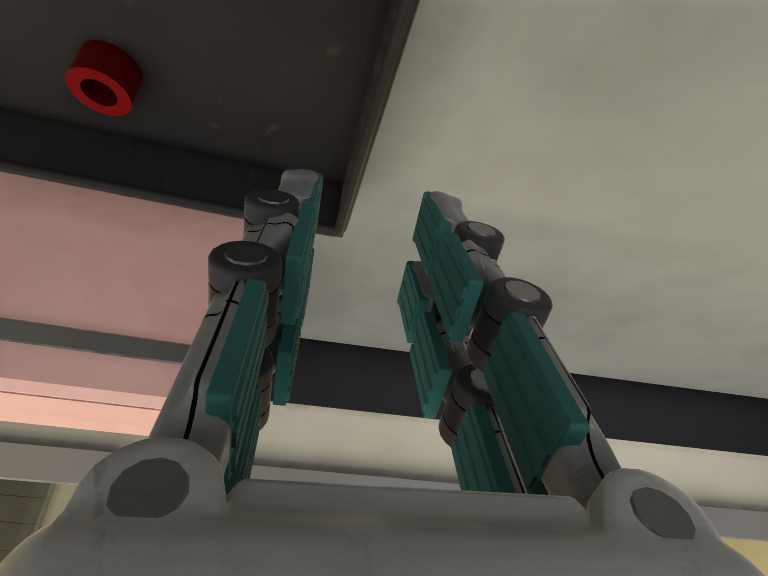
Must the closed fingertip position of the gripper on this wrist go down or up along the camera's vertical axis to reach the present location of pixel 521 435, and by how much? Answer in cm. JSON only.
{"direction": "down", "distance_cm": 3.4}

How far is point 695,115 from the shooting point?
24.4 cm

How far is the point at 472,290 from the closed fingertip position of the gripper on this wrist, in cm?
5.1

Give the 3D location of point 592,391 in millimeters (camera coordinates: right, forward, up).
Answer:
(323, 690, -160)

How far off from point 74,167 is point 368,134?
183 mm

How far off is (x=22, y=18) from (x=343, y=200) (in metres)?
0.175

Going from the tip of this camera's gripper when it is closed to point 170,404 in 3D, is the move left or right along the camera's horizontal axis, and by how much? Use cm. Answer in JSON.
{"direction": "left", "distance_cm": 2.4}

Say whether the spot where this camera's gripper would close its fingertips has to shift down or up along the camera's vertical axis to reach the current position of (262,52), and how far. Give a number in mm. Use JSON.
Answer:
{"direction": "up", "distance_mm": 111}

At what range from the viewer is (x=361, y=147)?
0.215m

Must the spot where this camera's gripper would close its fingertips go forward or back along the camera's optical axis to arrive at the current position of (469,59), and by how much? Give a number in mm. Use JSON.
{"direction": "forward", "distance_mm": 76}

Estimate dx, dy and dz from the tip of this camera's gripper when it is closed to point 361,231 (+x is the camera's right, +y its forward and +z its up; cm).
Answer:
(-1.3, 22.5, 4.1)

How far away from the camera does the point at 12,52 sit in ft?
0.759

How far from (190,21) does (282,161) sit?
0.096 metres

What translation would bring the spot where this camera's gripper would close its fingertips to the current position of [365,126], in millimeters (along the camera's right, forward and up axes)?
(-2, 56, 68)

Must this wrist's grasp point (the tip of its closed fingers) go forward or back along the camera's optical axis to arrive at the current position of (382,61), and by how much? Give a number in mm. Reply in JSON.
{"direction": "forward", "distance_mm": 26}

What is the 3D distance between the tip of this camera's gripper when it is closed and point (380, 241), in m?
0.239

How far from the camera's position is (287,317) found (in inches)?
4.20

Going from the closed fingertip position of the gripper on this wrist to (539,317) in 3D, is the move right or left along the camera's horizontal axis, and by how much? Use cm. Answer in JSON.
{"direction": "right", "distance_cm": 4.1}

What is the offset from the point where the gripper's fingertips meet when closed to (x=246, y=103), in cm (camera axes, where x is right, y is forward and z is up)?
(-7.1, 10.1, 9.7)

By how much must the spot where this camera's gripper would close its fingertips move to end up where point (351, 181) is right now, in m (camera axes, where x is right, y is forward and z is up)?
(-0.011, 0.090, 0.051)
